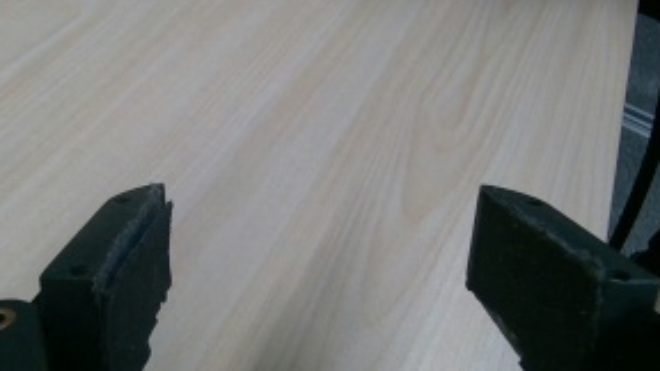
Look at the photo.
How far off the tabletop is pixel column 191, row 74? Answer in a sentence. Pixel column 191, row 74 is 0.0 cm above the tabletop.
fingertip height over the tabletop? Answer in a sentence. The tool tip's height over the tabletop is 5.1 cm.
